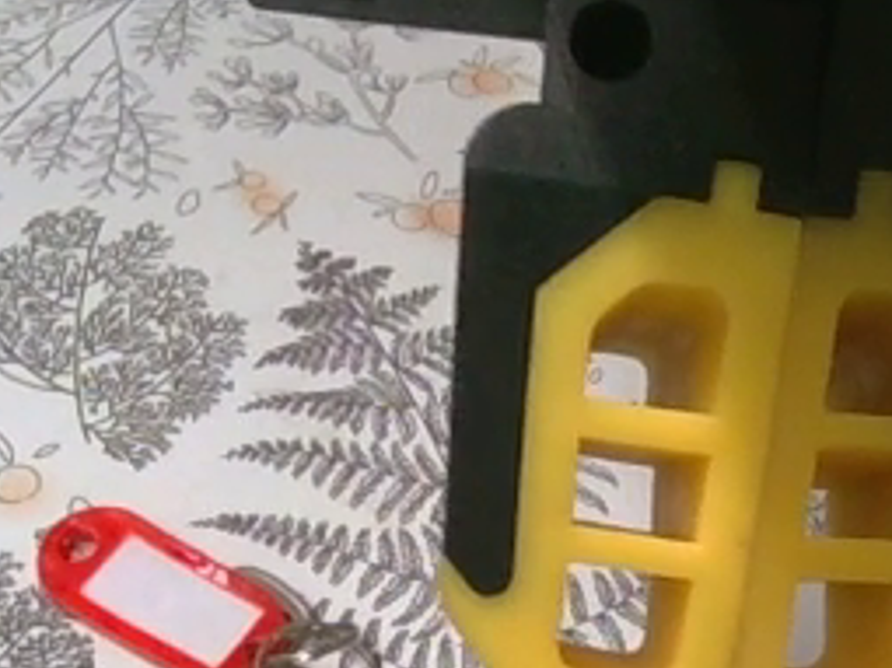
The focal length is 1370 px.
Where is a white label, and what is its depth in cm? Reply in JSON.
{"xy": [141, 585], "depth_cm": 24.7}
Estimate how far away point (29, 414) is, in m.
0.27
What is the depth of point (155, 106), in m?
0.33
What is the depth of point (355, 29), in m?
0.37
